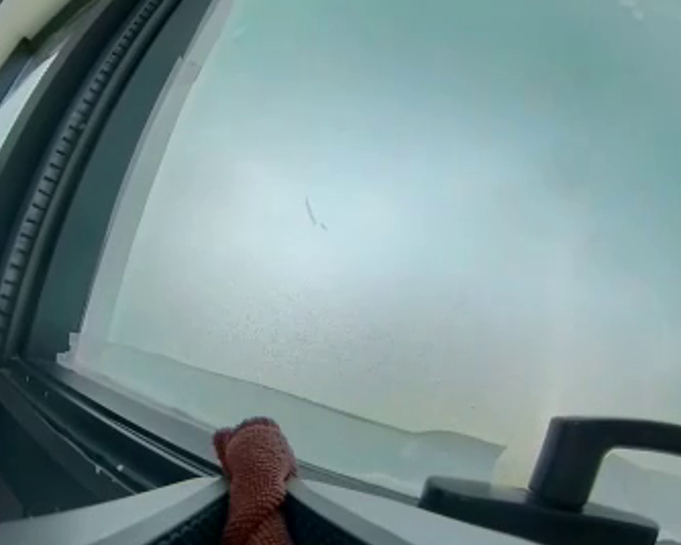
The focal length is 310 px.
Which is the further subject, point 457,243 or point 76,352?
point 76,352

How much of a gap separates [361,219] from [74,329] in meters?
0.28

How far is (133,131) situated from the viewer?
0.29 meters

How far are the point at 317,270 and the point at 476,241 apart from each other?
0.10 m

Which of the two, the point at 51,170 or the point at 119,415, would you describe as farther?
the point at 51,170

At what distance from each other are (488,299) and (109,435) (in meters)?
0.23

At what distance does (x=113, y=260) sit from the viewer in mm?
253

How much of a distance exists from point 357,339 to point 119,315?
0.21 meters

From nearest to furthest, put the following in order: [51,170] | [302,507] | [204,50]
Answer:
1. [302,507]
2. [51,170]
3. [204,50]

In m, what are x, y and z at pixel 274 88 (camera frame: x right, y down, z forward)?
(-0.054, -0.175, 0.275)

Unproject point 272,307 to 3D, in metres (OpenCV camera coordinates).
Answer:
(-0.044, 0.022, 0.197)

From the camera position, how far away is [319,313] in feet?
0.62

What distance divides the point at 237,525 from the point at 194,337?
155 mm

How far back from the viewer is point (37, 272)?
0.644 feet

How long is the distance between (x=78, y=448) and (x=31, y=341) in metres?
0.17

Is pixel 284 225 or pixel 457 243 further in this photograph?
pixel 284 225

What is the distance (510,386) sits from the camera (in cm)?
15.3

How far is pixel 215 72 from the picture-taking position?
0.32m

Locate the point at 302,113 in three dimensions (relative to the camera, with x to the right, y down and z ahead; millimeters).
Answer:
(-27, -134, 253)

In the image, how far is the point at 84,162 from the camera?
238 millimetres

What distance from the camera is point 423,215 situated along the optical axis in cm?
19.8

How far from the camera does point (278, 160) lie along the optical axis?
0.24m

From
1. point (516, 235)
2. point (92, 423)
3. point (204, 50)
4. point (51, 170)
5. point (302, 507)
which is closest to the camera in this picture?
point (302, 507)
